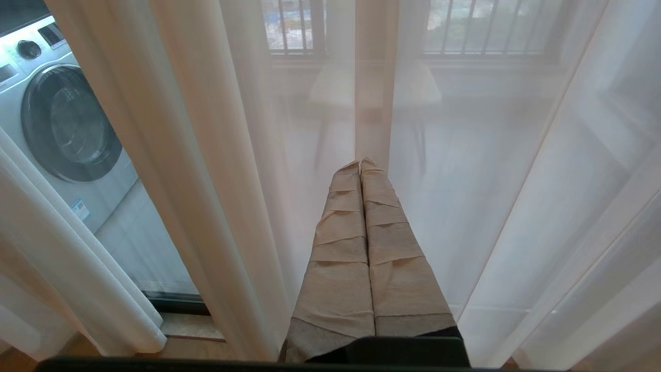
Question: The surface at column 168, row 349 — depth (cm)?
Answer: 100.9 cm

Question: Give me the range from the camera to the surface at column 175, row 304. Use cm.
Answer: 106.9 cm

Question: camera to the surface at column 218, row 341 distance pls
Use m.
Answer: 1.015 m

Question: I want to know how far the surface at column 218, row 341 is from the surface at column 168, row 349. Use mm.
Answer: 153 mm

